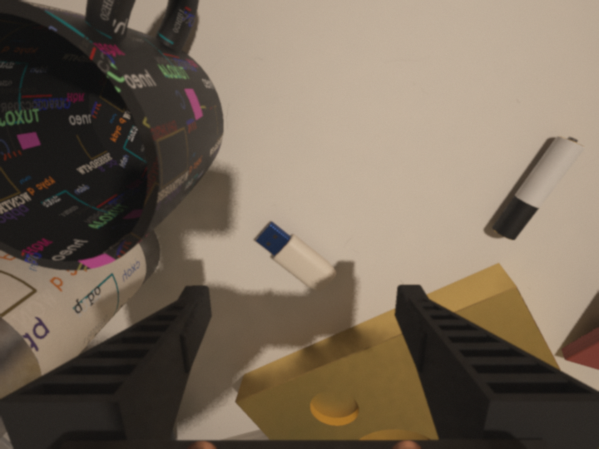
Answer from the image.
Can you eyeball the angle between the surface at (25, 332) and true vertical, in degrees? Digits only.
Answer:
0
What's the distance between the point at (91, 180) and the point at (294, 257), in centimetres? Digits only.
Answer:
9
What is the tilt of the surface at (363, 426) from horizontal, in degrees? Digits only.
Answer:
0
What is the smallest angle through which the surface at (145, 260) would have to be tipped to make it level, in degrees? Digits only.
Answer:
89
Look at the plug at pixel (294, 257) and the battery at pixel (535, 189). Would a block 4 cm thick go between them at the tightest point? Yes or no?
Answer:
Yes
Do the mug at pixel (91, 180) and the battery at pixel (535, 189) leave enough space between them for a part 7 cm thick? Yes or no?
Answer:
Yes
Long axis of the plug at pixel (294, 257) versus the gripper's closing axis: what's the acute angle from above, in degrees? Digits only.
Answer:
40
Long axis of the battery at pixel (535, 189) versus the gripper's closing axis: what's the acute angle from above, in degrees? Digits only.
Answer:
68
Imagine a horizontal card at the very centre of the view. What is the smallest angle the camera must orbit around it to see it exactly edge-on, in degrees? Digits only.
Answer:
65
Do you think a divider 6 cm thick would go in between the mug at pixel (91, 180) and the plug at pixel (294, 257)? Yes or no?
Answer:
No
